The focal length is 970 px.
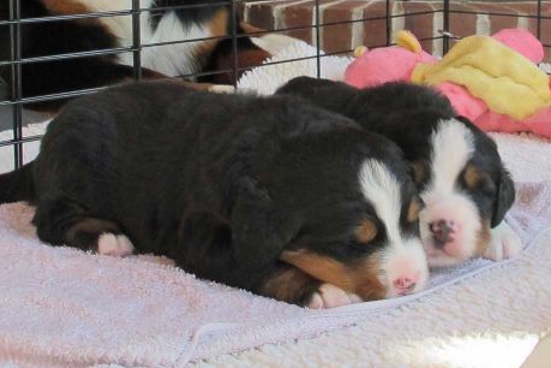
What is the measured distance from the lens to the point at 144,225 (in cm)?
170

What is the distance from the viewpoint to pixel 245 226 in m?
1.42

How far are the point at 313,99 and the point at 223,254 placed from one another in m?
0.59

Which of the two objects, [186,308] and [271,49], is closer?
[186,308]

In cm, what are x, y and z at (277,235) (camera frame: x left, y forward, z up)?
(0, 140, -7)

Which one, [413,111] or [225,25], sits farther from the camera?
[225,25]

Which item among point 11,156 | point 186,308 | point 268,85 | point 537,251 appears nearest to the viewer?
point 186,308

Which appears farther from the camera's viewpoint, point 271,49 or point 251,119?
point 271,49

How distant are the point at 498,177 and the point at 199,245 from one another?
1.77 feet

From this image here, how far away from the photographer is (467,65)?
2.55m

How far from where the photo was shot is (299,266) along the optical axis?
57.4 inches

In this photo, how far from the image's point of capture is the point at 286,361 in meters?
1.28

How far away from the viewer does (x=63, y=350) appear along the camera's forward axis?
1227 millimetres

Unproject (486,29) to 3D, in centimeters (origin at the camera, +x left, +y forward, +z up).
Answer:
(-86, 395, 63)

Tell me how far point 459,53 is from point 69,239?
1316mm

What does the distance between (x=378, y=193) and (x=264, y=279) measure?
22cm

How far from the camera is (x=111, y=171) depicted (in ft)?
5.82

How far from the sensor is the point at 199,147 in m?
1.63

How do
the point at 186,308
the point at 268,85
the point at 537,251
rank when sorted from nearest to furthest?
the point at 186,308, the point at 537,251, the point at 268,85

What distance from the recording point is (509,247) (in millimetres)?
1696

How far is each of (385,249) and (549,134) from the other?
1.29m

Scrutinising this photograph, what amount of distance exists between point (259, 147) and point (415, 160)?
0.28 meters

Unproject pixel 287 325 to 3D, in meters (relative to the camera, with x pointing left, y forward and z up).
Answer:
(-0.02, 1.34, -0.19)
